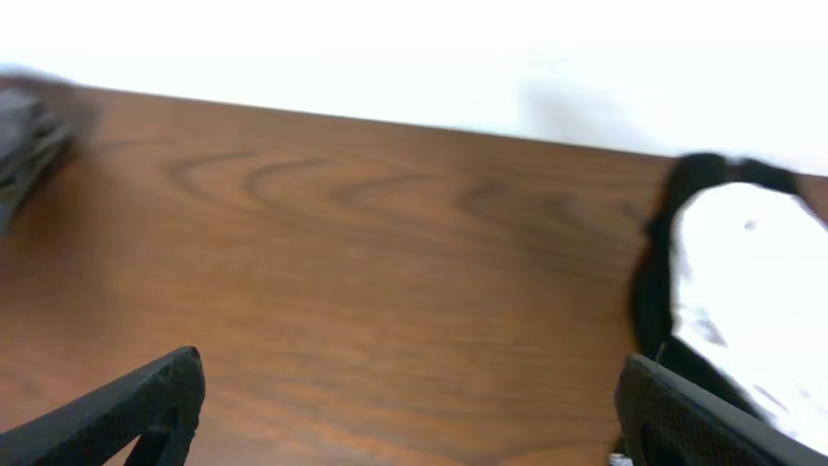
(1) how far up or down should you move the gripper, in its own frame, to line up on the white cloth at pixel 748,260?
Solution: down: 11.1 centimeters
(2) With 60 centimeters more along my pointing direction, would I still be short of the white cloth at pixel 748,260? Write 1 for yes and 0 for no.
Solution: 0
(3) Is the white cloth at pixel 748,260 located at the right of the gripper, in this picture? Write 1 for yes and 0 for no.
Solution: 1
